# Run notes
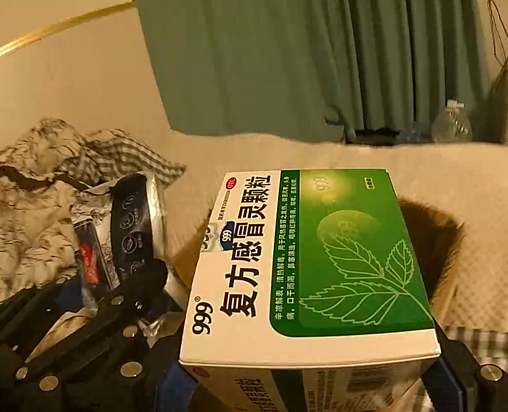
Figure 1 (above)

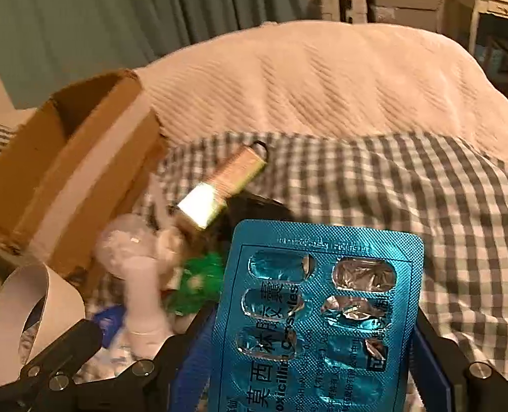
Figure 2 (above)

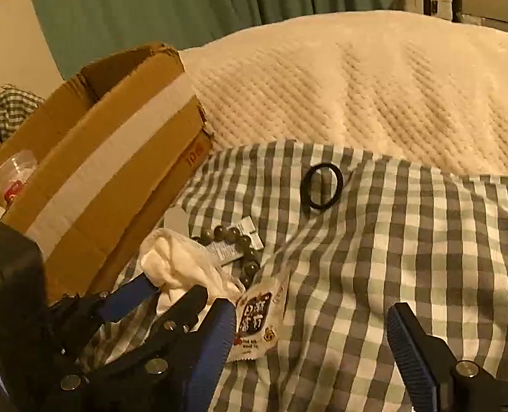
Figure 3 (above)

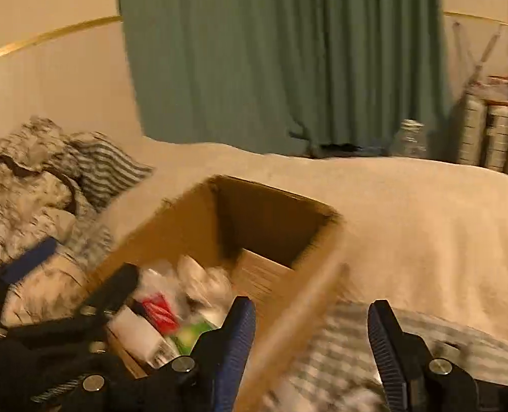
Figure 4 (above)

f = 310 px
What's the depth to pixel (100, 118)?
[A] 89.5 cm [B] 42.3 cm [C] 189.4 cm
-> [A]
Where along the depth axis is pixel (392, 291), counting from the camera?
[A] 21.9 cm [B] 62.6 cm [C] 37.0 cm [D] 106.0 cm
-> [C]
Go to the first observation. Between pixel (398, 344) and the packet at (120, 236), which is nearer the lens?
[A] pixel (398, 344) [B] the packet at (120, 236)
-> [A]
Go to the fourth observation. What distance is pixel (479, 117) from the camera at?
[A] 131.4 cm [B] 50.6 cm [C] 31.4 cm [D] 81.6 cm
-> [A]
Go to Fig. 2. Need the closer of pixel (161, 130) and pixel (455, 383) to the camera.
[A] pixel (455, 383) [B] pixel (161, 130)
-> [A]
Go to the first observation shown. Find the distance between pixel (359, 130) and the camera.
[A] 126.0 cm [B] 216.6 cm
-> [B]
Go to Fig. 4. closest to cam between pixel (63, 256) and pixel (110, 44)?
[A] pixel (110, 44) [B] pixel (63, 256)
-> [B]
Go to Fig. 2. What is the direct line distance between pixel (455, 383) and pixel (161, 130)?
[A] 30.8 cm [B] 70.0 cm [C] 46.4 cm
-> [C]
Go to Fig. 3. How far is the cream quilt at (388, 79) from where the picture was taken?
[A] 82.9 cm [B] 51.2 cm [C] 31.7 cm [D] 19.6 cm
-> [C]
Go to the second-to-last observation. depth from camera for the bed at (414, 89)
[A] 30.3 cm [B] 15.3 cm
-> [A]
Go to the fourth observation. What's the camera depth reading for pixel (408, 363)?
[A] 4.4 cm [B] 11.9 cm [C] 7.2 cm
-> [C]
